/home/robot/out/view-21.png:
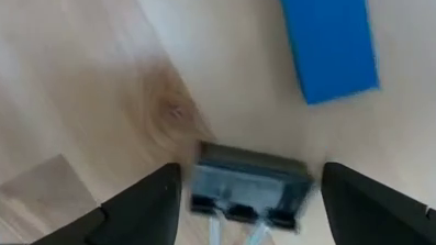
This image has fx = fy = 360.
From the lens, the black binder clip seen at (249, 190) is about 105 mm away.
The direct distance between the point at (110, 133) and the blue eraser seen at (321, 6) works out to 71 mm.
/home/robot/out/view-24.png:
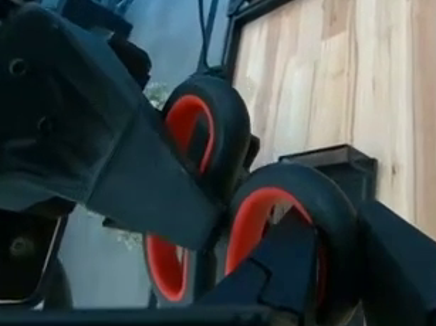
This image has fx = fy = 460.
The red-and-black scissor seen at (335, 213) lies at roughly 91 mm from the camera.
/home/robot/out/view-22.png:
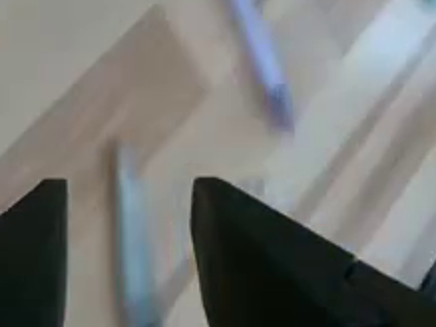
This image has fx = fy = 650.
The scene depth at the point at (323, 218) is 342 mm.
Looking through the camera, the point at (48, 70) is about 225 mm away.
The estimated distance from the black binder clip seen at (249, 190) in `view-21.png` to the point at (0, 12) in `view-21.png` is 87 mm.
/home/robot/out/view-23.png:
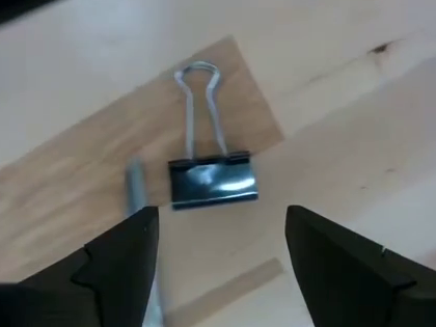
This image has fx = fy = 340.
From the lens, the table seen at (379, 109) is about 141 mm away.
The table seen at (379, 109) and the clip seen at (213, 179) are 73 mm apart.
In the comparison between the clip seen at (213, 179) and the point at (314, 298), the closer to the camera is the point at (314, 298).
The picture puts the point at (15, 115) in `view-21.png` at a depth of 108 mm.
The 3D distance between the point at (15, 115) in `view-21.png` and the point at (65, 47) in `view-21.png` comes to 27 mm.
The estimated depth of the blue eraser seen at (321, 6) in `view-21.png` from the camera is 92 mm.
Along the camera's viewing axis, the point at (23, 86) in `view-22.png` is 219 mm out.
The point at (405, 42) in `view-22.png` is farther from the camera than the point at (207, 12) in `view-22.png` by 99 mm.
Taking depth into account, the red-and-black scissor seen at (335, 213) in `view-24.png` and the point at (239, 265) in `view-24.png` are 27 mm apart.
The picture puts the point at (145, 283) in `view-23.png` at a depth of 87 mm.
